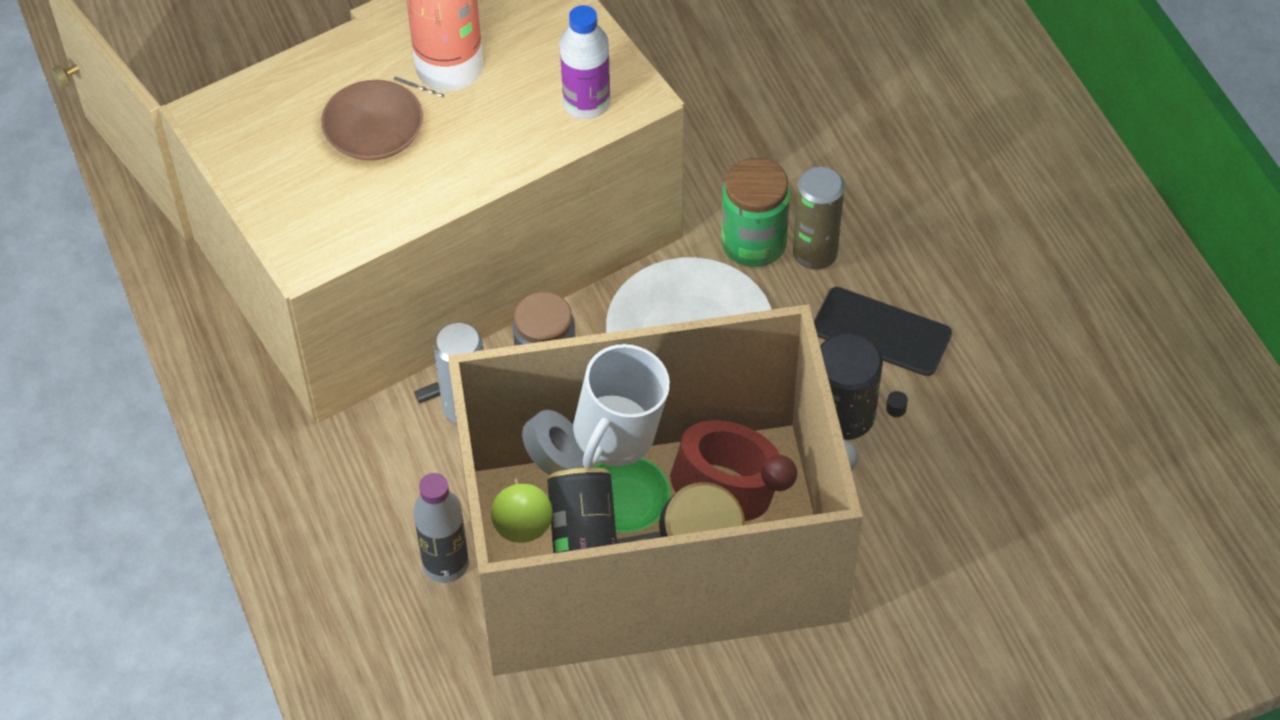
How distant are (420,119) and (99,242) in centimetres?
141.4

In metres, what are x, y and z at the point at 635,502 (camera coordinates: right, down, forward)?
(-0.005, 0.156, 2.585)

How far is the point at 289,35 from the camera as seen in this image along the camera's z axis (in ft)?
9.78

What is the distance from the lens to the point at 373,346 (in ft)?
8.54

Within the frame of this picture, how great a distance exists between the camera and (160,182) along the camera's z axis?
108.08 inches

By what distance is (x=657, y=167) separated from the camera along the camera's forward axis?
8.718ft

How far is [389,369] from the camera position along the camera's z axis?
2.65m

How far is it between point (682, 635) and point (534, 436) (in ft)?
0.86

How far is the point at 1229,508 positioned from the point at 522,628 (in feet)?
2.60

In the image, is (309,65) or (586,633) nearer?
(586,633)

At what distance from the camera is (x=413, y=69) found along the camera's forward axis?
8.638ft

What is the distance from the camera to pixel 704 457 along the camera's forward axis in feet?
8.49

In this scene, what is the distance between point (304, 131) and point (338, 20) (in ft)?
1.47

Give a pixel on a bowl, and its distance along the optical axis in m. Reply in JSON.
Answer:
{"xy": [372, 119], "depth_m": 2.588}

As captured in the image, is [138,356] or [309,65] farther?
[138,356]

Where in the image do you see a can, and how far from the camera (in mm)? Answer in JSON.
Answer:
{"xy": [853, 381], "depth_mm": 2547}

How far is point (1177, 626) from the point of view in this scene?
8.206 feet

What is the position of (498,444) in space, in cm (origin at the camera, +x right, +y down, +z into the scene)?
(-15.4, 9.2, 257.5)

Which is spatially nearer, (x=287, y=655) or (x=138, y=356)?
(x=287, y=655)
